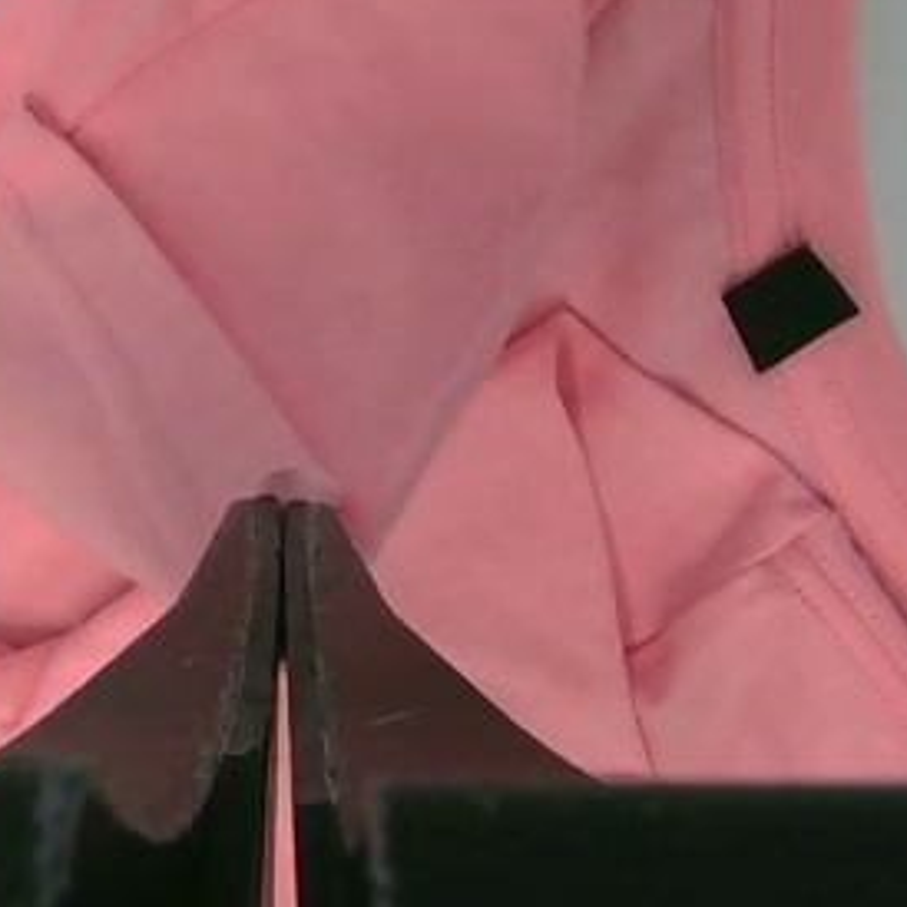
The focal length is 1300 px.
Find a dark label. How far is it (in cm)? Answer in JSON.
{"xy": [792, 302], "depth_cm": 22.4}
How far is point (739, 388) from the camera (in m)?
0.23
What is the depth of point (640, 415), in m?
0.24
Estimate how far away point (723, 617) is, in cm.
24.1
